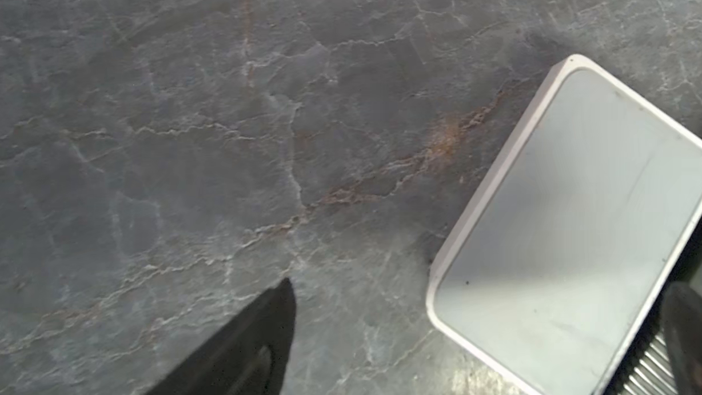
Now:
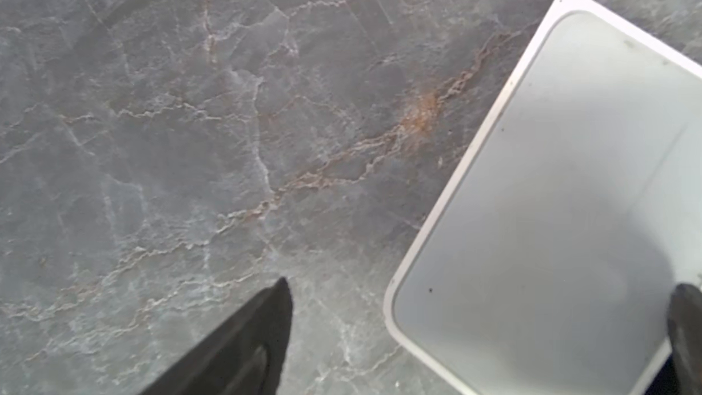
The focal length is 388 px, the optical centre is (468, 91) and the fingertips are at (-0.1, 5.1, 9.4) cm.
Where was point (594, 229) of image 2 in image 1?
[593, 230]
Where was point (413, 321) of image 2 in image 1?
[451, 310]
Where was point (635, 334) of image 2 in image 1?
[622, 307]
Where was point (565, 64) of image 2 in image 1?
[573, 106]
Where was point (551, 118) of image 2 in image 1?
[564, 146]
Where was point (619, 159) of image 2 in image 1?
[610, 177]
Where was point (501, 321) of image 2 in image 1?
[522, 304]
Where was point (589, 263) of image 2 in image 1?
[589, 255]
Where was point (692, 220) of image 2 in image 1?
[658, 221]
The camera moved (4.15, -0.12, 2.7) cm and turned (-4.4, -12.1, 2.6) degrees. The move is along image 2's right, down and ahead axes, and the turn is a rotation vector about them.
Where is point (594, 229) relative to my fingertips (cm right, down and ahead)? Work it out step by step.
Same point in image 1: (593, 230)
Lens distortion: small
With the camera's turn undone = (593, 230) rotated by (4.4, 12.1, -2.6) degrees = (693, 201)
Shift in x = 693 − 594 = 99 px
Pixels from centre = 693 − 468 = 225 px
Depth = (focal length × move right − pixels from centre × move ahead) ÷ shift = (388 × 4.15 − 225 × 2.7) ÷ 99 = (1610.2 − 607.5) ÷ 99 = 1002.7 ÷ 99 = 10.1 cm
Right of the camera ≈ 3.3 cm
Down from the camera ≈ 3.4 cm
Offset = (right, down, depth) − fingertips = (3.3, 3.4, 10.1) − (-0.1, 5.1, 9.4) = (3.4, -1.7, 0.7) cm
Is that point where the fingertips would close? maybe
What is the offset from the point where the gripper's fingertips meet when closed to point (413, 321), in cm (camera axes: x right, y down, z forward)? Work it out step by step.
Same point in image 1: (451, 310)
Lens distortion: small
With the camera's turn undone = (451, 310) rotated by (4.4, 12.1, -2.6) degrees = (542, 274)
Shift in x = 542 − 413 = 129 px
Pixels from centre = 542 − 468 = 74 px
Depth = (focal length × move right − pixels from centre × move ahead) ÷ shift = (388 × 4.15 − 74 × 2.7) ÷ 129 = (1610.2 − 199.8) ÷ 129 = 1410.4 ÷ 129 = 10.9 cm
Right of the camera ≈ -1.6 cm
Down from the camera ≈ 6.1 cm
Offset = (right, down, depth) − fingertips = (-1.6, 6.1, 10.9) − (-0.1, 5.1, 9.4) = (-1.5, 1.0, 1.5) cm
Is that point where the fingertips would close? maybe
